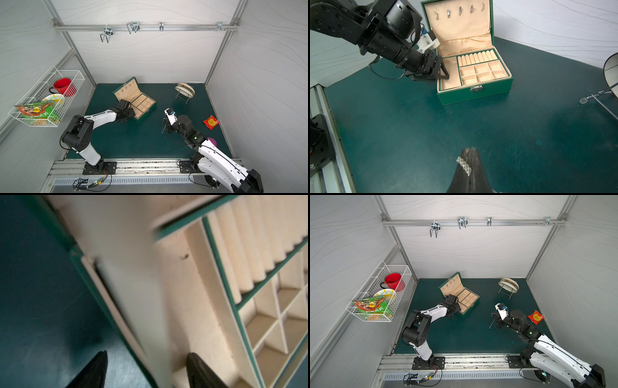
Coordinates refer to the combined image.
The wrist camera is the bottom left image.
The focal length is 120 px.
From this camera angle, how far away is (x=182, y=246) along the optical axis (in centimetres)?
9.0

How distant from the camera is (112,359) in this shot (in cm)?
10.5

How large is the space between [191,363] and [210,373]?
0.051 ft

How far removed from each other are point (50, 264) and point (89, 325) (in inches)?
2.03

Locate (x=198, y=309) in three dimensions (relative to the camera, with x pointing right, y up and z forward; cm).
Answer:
(3.6, -1.3, 9.8)

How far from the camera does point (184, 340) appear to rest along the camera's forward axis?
0.326 feet

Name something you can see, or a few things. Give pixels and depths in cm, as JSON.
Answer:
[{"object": "jewelry box", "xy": [195, 302], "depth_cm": 9.6}]

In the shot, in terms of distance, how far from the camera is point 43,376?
0.09m

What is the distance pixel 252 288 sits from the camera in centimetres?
10.6

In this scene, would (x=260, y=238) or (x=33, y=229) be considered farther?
(x=260, y=238)

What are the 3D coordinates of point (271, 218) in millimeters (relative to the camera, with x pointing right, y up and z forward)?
(97, 57, 104)

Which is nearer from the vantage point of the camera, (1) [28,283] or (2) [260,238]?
(1) [28,283]

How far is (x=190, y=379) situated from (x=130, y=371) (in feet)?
0.18

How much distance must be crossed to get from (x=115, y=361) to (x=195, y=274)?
9.8 cm

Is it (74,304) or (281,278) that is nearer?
(74,304)

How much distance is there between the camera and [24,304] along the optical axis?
3.11 inches

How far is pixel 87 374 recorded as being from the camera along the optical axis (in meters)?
0.07

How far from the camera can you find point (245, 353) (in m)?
0.10
